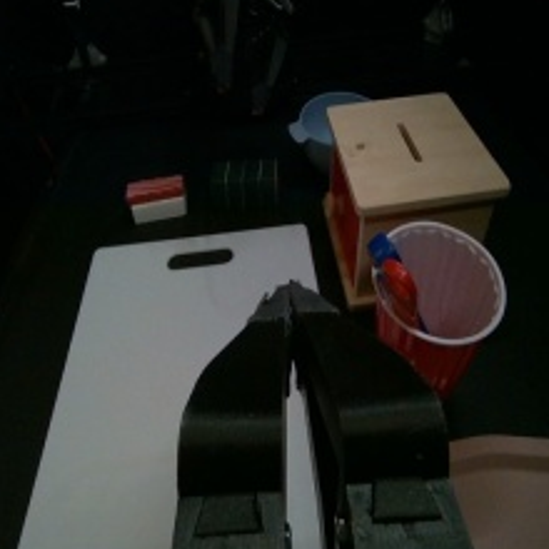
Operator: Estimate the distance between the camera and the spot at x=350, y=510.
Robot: about 7.3 centimetres
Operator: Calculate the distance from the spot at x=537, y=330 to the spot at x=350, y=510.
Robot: about 42.4 centimetres
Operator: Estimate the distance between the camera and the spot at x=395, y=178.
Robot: about 37.5 centimetres
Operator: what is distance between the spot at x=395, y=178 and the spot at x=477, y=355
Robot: about 15.9 centimetres
